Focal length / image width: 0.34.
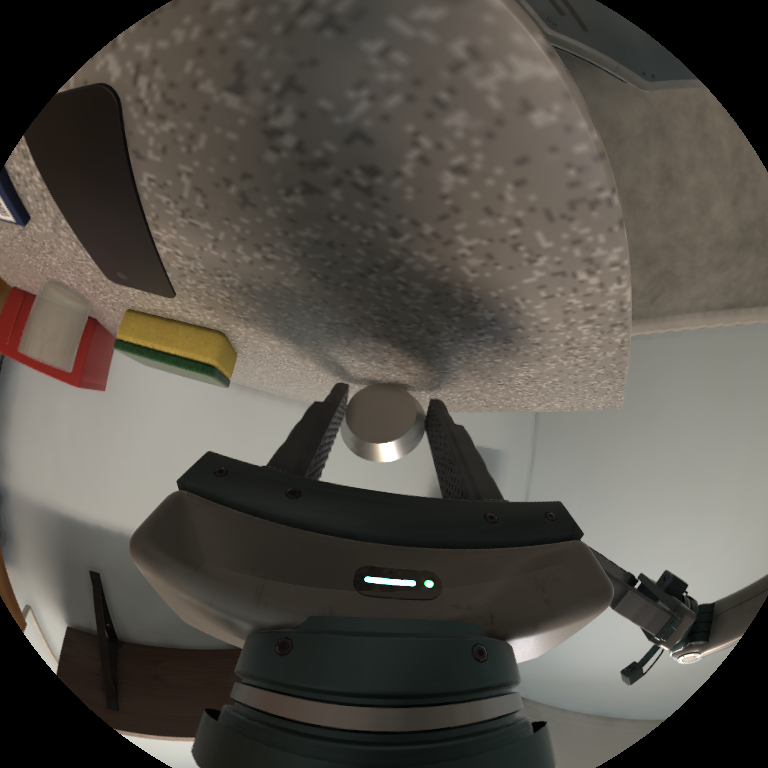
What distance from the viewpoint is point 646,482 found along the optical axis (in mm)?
829

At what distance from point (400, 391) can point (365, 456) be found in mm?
59

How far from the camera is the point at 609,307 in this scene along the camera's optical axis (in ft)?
0.206

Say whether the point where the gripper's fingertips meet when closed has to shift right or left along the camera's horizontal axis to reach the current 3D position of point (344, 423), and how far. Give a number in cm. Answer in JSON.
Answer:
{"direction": "left", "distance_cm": 3.4}

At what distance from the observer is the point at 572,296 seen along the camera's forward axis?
65 millimetres

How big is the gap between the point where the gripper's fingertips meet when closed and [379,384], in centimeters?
2.2

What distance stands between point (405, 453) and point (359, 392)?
0.206 ft

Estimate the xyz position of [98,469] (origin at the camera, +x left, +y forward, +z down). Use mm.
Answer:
(466, 231, 140)

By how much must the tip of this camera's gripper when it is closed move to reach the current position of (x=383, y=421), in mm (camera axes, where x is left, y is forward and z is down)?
(3, -9, 12)

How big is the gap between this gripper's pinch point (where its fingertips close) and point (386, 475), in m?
0.481

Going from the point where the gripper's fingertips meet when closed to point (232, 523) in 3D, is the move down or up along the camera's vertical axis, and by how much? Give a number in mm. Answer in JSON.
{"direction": "down", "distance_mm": 16}

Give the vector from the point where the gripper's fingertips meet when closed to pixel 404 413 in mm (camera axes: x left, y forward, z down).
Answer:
(-13, -6, 6)

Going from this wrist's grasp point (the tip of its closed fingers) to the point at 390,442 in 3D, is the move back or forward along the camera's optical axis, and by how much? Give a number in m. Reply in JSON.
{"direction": "back", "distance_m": 0.020}

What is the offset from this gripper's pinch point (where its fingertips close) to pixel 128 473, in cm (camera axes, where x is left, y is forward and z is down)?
(42.3, 6.3, 13.0)

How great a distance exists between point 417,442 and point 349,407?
60mm

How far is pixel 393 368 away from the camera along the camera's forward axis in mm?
179

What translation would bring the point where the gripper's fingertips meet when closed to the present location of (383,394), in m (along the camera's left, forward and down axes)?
(0.003, 0.007, -0.008)

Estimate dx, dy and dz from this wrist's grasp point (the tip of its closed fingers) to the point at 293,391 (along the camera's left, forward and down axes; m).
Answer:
(0.137, 0.170, -0.006)

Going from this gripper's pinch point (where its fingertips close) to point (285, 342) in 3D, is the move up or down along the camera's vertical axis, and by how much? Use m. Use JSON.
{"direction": "up", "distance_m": 0.043}

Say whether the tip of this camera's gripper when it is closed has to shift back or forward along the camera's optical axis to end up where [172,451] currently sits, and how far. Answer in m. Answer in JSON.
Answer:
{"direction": "forward", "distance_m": 0.125}
